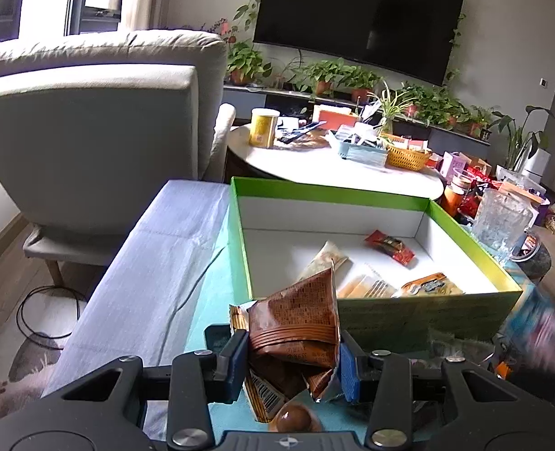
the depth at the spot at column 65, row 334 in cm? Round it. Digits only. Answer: 79
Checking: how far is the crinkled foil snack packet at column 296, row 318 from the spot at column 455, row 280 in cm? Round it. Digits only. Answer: 32
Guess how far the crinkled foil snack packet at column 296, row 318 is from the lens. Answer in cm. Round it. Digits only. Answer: 14
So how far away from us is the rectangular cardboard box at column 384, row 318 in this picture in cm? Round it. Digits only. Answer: 24
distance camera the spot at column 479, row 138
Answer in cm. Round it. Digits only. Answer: 258
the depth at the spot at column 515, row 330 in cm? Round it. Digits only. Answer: 32
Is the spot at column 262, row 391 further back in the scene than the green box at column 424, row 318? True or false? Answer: false
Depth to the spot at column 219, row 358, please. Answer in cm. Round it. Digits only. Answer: 10
